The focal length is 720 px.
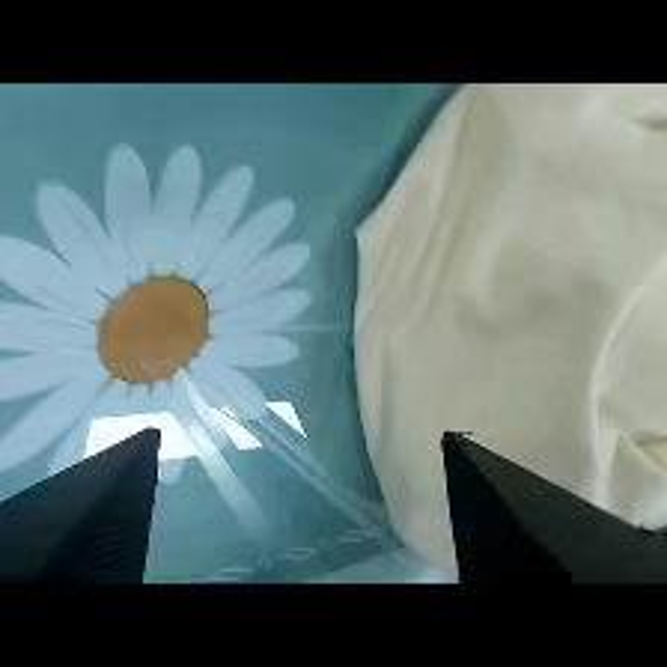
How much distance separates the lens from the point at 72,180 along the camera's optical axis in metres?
0.195

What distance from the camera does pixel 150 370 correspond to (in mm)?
230

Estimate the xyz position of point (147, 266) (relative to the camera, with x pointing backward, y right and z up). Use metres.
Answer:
(-0.216, -0.049, 0.024)

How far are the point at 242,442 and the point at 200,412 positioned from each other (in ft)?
0.083

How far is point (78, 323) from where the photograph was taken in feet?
0.687

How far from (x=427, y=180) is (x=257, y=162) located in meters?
0.078

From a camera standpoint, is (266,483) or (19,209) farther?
(266,483)

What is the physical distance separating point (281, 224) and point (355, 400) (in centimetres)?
8.9

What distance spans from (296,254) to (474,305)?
9.9cm

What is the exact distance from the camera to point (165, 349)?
0.231 meters

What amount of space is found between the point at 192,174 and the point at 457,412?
17.2 cm

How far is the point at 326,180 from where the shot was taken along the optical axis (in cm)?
24.7

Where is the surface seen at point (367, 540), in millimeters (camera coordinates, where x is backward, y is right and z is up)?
(-341, 27, -93)

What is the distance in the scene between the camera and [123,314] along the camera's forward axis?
0.217 metres

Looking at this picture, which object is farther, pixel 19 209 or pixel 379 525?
pixel 379 525

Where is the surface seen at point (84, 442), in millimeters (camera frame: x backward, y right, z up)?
(-225, -71, -31)

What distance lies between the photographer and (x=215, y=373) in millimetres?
246

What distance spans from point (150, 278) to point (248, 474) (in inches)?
3.68

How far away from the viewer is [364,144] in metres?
0.252

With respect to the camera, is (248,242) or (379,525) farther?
(379,525)

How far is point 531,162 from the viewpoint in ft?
0.982
